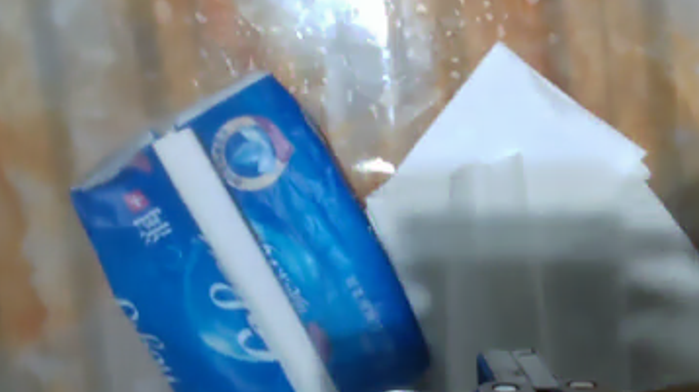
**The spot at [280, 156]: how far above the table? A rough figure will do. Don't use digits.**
Four centimetres

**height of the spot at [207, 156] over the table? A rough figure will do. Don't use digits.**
Five centimetres

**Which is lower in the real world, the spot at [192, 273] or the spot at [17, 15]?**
The spot at [17, 15]

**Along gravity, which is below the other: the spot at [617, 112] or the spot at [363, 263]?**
The spot at [617, 112]

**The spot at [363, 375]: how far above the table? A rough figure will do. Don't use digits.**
Five centimetres

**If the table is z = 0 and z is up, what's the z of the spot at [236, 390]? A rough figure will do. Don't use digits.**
Five centimetres

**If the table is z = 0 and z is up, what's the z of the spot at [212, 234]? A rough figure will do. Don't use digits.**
Five centimetres

